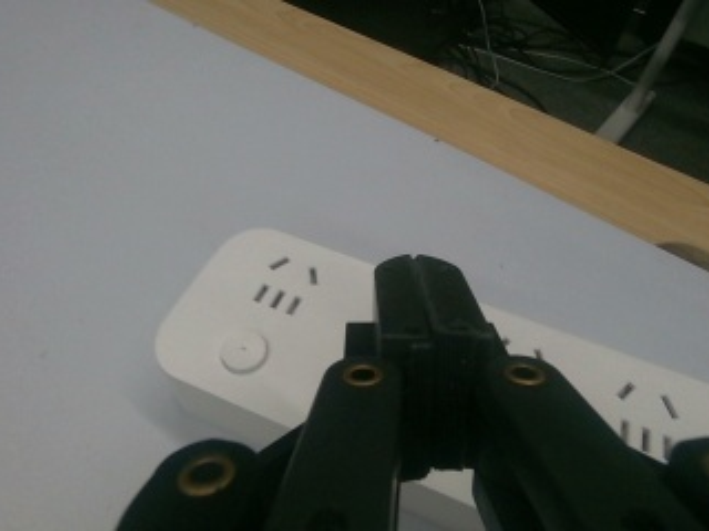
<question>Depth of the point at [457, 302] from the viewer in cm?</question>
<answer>8.1 cm</answer>
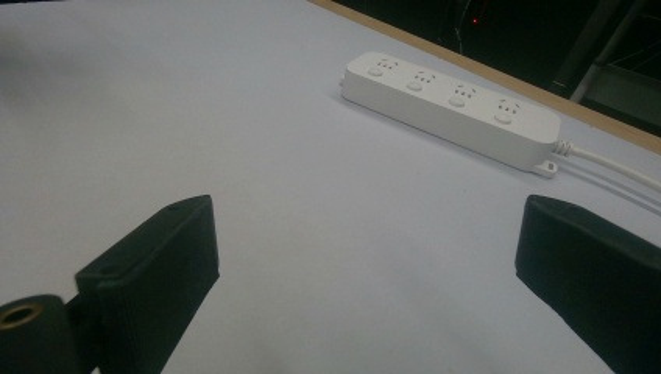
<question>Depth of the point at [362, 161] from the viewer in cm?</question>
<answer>27.9 cm</answer>
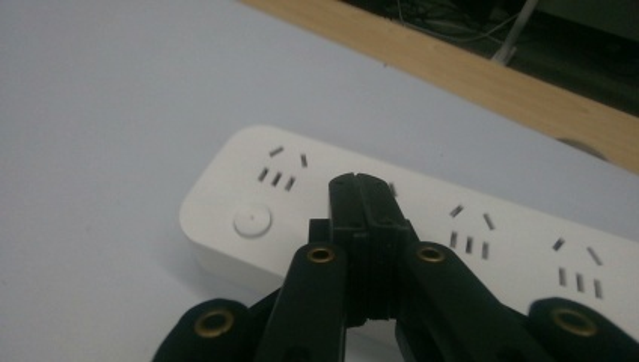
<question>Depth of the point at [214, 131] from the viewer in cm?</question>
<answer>20.0 cm</answer>
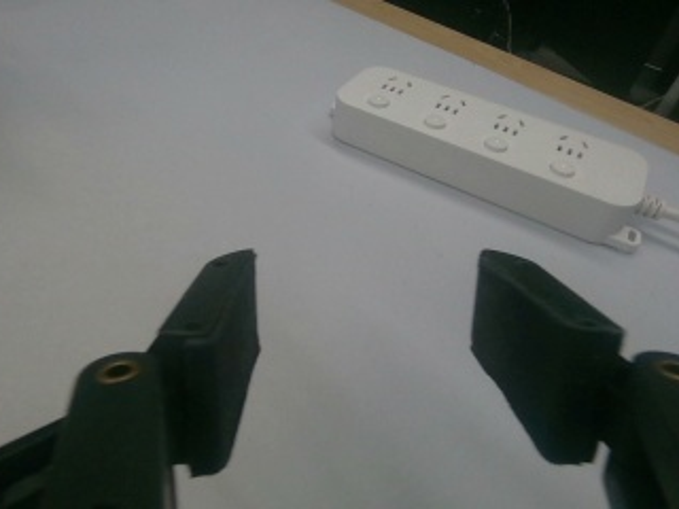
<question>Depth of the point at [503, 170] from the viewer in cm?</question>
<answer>28.6 cm</answer>
